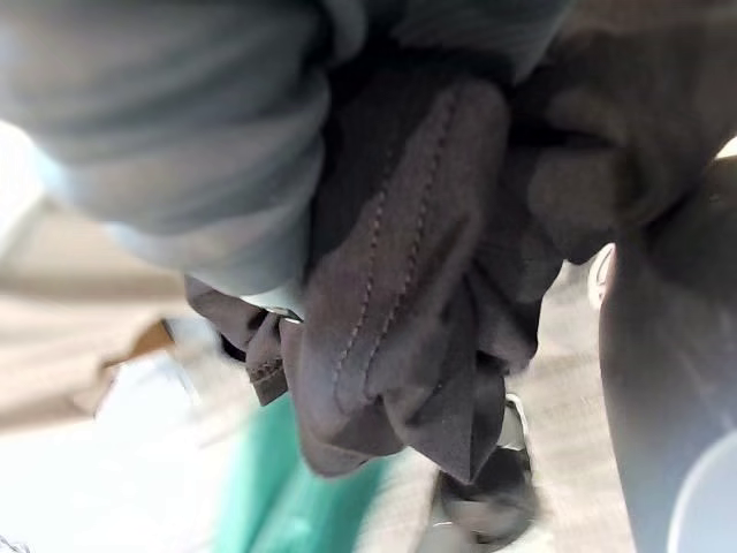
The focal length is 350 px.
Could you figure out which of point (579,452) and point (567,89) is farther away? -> point (579,452)
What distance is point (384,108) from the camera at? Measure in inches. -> around 2.6 inches
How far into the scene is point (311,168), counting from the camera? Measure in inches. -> around 2.6 inches
